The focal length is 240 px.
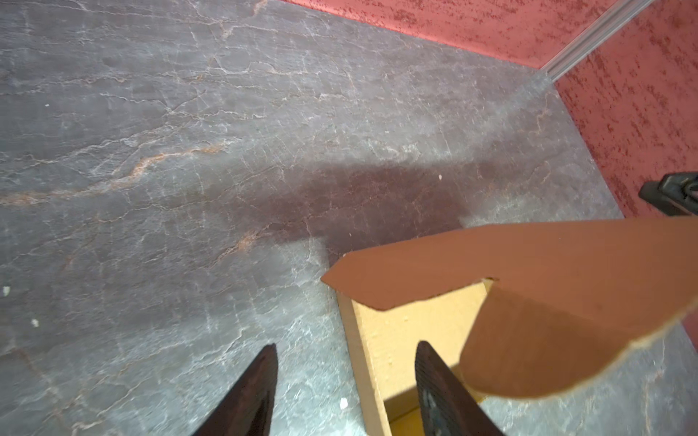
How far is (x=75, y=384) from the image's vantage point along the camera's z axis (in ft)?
0.545

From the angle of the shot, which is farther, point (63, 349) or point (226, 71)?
point (226, 71)

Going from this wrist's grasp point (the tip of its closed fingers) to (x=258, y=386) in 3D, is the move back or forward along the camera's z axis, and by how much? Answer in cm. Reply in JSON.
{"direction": "back", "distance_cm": 1.9}

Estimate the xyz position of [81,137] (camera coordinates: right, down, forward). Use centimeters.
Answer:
(-23.5, -6.6, 21.8)

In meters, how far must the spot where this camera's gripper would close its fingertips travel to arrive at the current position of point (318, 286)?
0.152

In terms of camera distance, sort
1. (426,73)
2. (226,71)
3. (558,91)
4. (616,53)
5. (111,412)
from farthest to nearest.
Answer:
1. (558,91)
2. (616,53)
3. (426,73)
4. (226,71)
5. (111,412)

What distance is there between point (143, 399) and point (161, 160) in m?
0.184

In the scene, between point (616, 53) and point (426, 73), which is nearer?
point (426, 73)

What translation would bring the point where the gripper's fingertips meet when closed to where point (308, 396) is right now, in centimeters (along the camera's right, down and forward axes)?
(-3.2, 9.3, 11.5)

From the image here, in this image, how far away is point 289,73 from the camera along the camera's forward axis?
0.326 m

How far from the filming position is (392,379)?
0.777ft

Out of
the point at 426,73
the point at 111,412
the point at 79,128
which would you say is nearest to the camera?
the point at 111,412

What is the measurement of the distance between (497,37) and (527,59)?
142 mm

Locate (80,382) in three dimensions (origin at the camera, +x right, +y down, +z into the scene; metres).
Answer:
(-0.181, 0.106, 0.167)

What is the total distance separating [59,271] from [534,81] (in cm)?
83.0

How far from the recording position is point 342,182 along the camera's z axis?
0.296 metres

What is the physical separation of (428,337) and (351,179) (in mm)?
187

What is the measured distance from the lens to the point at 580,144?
0.543m

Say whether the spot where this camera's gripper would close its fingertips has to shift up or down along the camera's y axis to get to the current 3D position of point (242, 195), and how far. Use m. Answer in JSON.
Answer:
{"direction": "up", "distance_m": 0.071}

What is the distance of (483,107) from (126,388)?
588 mm

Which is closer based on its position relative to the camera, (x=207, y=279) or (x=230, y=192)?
(x=207, y=279)

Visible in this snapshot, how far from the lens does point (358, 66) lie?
14.89 inches

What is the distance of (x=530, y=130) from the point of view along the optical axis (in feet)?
1.607

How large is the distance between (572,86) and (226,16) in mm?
790

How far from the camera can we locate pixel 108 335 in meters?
0.180

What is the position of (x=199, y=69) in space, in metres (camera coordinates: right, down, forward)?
(-0.168, -0.158, 0.282)

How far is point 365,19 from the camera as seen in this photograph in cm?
43.6
